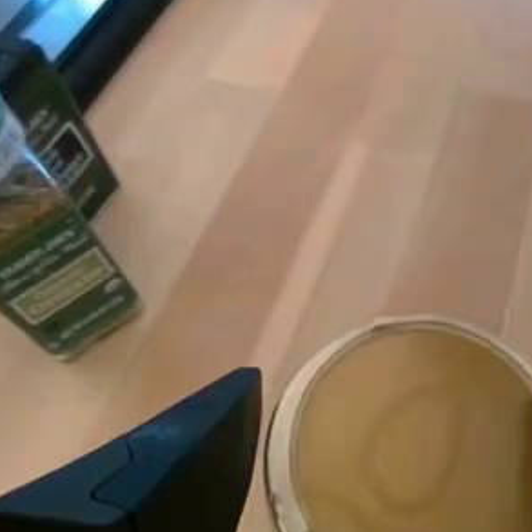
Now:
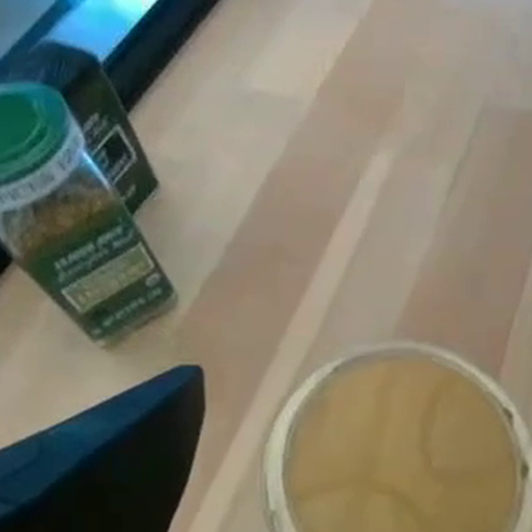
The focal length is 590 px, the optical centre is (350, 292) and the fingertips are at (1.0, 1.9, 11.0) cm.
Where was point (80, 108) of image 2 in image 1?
[23, 101]
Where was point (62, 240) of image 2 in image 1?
[5, 246]
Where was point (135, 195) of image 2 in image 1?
[93, 197]
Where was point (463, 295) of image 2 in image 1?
[449, 288]
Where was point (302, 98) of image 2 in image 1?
[270, 89]
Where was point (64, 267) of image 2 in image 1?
[9, 276]
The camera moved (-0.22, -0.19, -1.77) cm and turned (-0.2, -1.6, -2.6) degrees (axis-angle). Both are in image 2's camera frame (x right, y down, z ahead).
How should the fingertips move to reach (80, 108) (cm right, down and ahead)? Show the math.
Match in image 1: (23, 101)
Lens distortion: small
Without the rotation = (23, 101) rotated by (0.2, 1.6, 2.6) degrees = (53, 87)
Shift in x = 53 − 80 = -27 px
Pixels from centre = 53 − 350 = -297 px
Depth = (focal length × move right − pixels from centre × move ahead) ÷ shift = (590 × (-0.22) − (-297) × (-1.77)) ÷ (-27) = (-129.8 − 525.69) ÷ (-27) = -655.49 ÷ (-27) = 24.3 cm
Right of the camera = (x − centre x) × depth ÷ focal length = (80 − 350) × 24.3 ÷ 590 = -11.1 cm
Down from the camera = (y − centre y) × depth ÷ focal length = (108 − 292) × 24.3 ÷ 590 = -7.6 cm
Offset = (right, down, depth) − fingertips = (-11.1, -7.6, 24.3) − (1.0, 1.9, 11.0) = (-12.1, -9.5, 13.3) cm
Between the fingers? no
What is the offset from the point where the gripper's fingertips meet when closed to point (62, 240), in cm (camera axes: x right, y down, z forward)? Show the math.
Match in image 1: (5, 246)
Lens distortion: small
Without the rotation = (5, 246) rotated by (0.2, 1.6, 2.6) degrees = (29, 230)
Shift in x = 29 − 62 = -33 px
Pixels from centre = 29 − 350 = -321 px
Depth = (focal length × move right − pixels from centre × move ahead) ÷ shift = (590 × (-0.22) − (-321) × (-1.77)) ÷ (-33) = (-129.8 − 568.17) ÷ (-33) = -697.97 ÷ (-33) = 21.2 cm
Right of the camera = (x − centre x) × depth ÷ focal length = (62 − 350) × 21.2 ÷ 590 = -10.3 cm
Down from the camera = (y − centre y) × depth ÷ focal length = (240 − 292) × 21.2 ÷ 590 = -1.9 cm
Offset = (right, down, depth) − fingertips = (-10.3, -1.9, 21.2) − (1.0, 1.9, 11.0) = (-11.3, -3.8, 10.2) cm
Between the fingers? no
